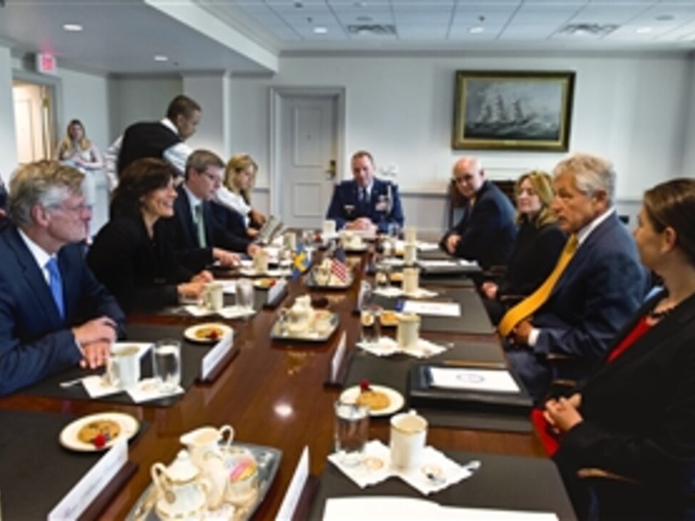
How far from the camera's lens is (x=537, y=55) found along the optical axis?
732 centimetres

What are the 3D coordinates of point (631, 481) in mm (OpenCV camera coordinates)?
(627, 489, 1291)

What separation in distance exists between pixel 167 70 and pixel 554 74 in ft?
16.9

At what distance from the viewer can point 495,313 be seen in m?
3.03

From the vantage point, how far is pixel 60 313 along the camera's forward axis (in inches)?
64.6

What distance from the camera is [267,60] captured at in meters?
7.14

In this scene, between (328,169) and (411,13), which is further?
(328,169)

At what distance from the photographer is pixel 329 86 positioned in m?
7.67

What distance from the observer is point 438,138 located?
7652 millimetres

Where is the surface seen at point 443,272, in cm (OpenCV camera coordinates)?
(46, 6, 275)

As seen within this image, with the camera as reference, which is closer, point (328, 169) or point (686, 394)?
point (686, 394)

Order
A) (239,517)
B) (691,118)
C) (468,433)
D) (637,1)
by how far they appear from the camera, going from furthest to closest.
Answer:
(691,118) → (637,1) → (468,433) → (239,517)

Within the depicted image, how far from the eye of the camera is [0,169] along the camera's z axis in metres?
6.21

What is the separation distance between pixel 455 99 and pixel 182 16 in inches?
155

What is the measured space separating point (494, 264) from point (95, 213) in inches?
255

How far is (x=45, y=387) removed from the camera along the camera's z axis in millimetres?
1324

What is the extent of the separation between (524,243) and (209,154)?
166 centimetres

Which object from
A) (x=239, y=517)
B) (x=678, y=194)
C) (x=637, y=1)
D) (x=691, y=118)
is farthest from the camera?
(x=691, y=118)

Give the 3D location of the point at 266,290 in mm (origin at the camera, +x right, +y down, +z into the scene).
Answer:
(-330, 122, 2327)

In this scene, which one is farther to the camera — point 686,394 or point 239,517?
point 686,394

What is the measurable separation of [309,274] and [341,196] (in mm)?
2134

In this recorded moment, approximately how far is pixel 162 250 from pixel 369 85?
18.8 feet

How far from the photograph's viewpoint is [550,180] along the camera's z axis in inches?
111
